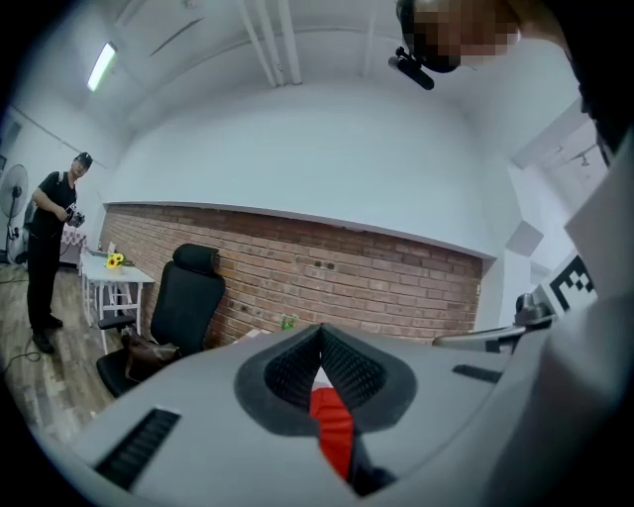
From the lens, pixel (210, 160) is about 0.871 metres away.
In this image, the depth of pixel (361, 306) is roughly 0.777 metres.
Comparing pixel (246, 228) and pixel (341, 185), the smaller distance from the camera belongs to pixel (341, 185).
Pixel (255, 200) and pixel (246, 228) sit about 0.216 metres from each other.
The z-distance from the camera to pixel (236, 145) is 0.870 metres.
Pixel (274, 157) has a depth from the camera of 0.813 metres.
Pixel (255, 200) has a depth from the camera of 0.774 metres.
